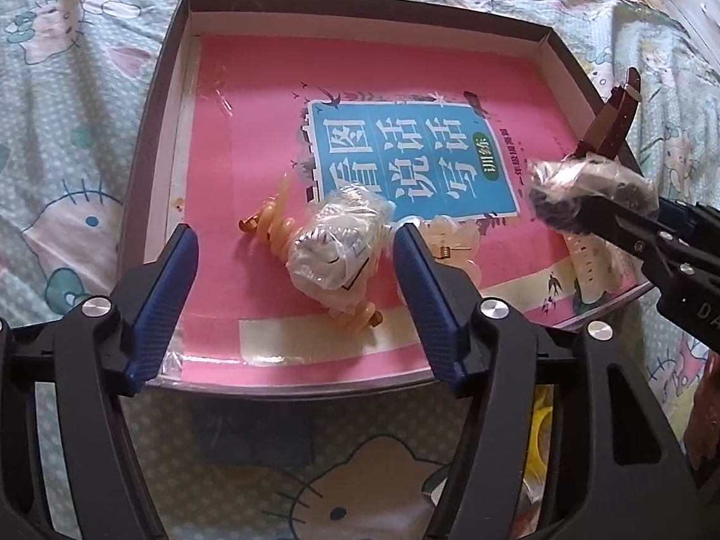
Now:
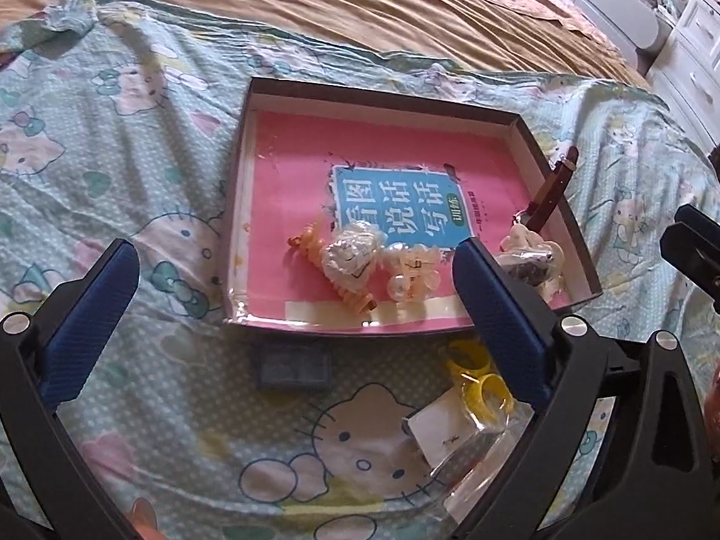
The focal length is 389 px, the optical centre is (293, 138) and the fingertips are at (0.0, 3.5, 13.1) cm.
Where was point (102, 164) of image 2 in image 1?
[2, 132]
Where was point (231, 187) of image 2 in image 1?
[147, 146]
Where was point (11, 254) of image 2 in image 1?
out of view
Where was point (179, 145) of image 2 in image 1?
[90, 92]
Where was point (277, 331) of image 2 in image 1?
[216, 392]
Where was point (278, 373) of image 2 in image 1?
[227, 448]
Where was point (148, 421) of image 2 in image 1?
[60, 495]
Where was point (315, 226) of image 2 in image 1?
[277, 199]
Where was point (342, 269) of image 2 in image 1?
[322, 278]
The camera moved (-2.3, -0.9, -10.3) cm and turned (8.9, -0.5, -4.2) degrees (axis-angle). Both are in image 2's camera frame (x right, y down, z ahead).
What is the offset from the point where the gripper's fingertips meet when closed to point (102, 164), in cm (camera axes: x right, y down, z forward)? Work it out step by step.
Match in image 1: (2, 132)
Lens distortion: too large to triangulate
Depth ≈ 30.0 cm
Right of the camera ≈ -16.1 cm
Down from the camera ≈ 2.2 cm
Offset = (right, down, depth) − fingertips = (-16.1, 2.2, 30.0) − (0.0, 3.5, 13.1) = (-16.1, -1.3, 16.9) cm
If I closed now, would that point be between the fingertips? no
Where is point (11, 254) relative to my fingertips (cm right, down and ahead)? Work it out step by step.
Match in image 1: out of view, so can't triangulate
Depth ≈ 21.8 cm
Right of the camera ≈ -20.5 cm
Down from the camera ≈ 8.4 cm
Offset = (right, down, depth) − fingertips = (-20.5, 8.4, 21.8) − (0.0, 3.5, 13.1) = (-20.5, 4.9, 8.7) cm
If I closed now, would that point be between the fingertips? no
